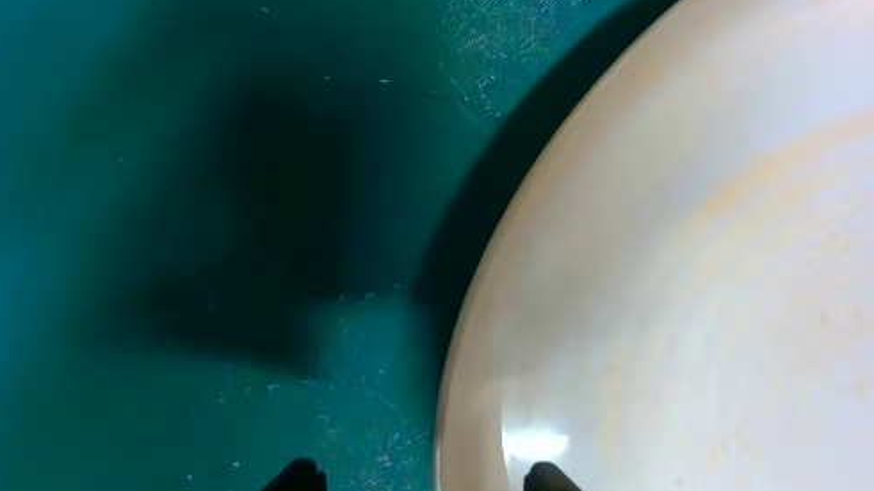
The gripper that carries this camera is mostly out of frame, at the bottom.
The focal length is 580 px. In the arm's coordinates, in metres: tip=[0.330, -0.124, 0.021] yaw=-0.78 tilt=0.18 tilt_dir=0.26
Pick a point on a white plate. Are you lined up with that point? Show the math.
White plate: pixel (720, 351)
Spot straight below the gripper: (409, 413)
Error right in the image ≈ 0.063 m
Error up in the image ≈ 0.013 m
Image right, in the arm's axes = (cos(yaw), sin(yaw)) = (cos(-0.78), sin(-0.78)) = (0.711, -0.703)
Image up, in the arm's axes = (-sin(yaw), cos(yaw)) = (0.703, 0.711)
Move = error right * image right + error up * image up = 0.063 * (0.711, -0.703) + 0.013 * (0.703, 0.711) = (0.054, -0.035) m
New position = tip + move = (0.330, -0.124) + (0.054, -0.035) = (0.384, -0.159) m
Length of the move = sqrt(0.054^2 + (-0.035)^2) = 0.064 m
Lined up (within 0.02 m)? 0.064 >= 0.02, so no
